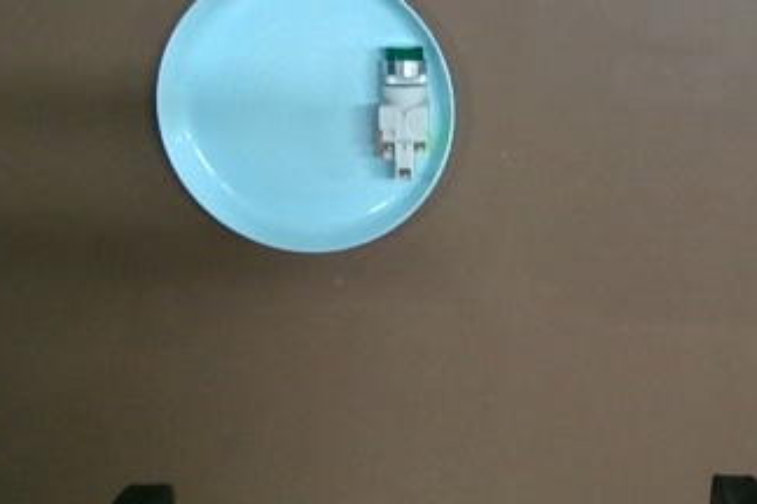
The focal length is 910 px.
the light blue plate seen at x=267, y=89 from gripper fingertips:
45 centimeters
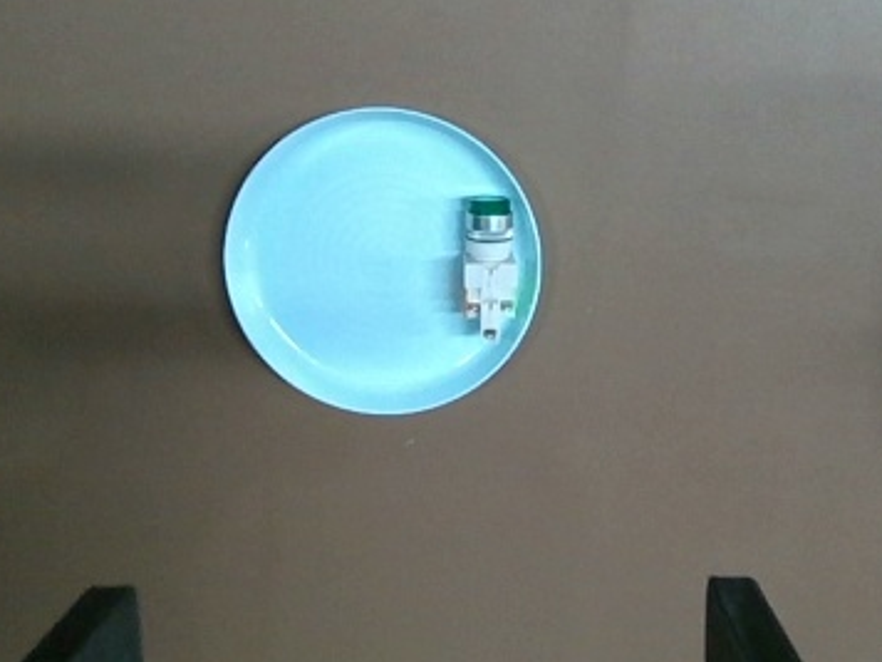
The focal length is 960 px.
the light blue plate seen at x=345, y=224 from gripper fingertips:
42 centimeters
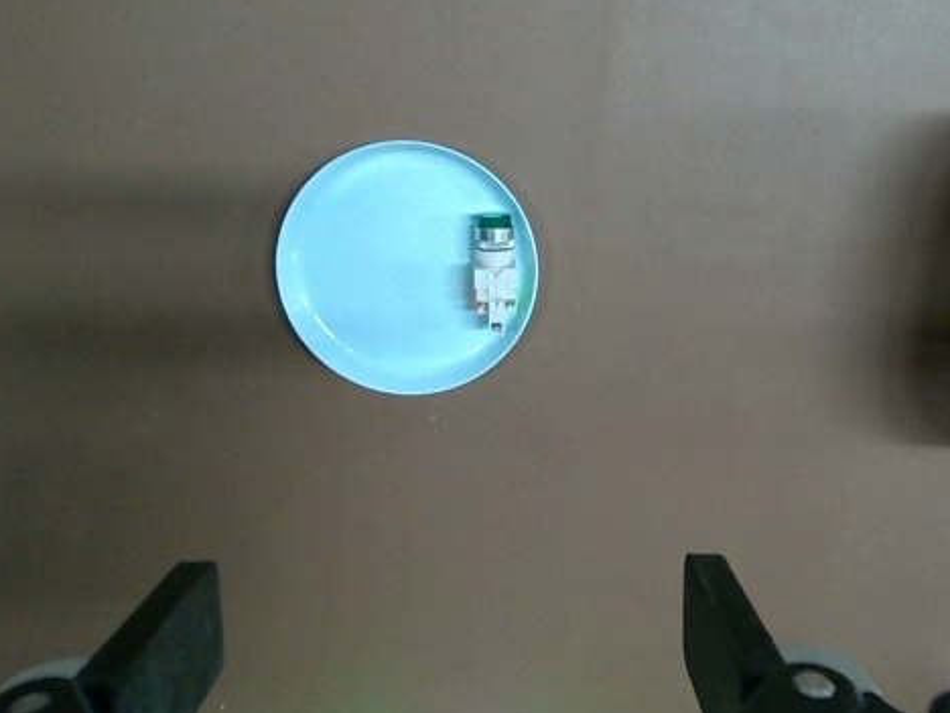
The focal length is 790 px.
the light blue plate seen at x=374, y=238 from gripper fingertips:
42 centimeters
